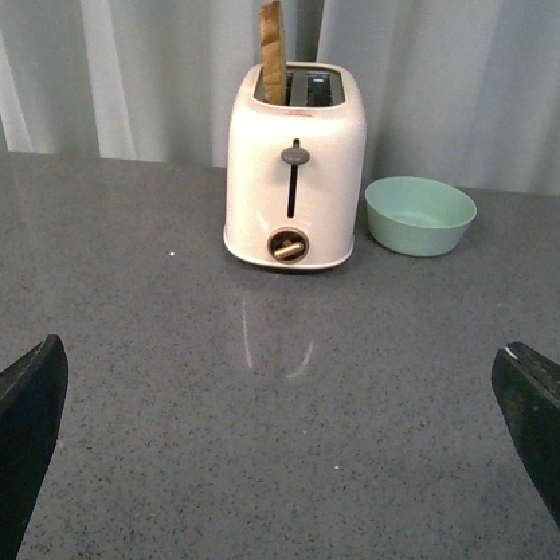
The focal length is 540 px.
**how far to the toaster seen at (296, 153) from the fingertips
[cm] Tell me briefly.**
36.5 centimetres.

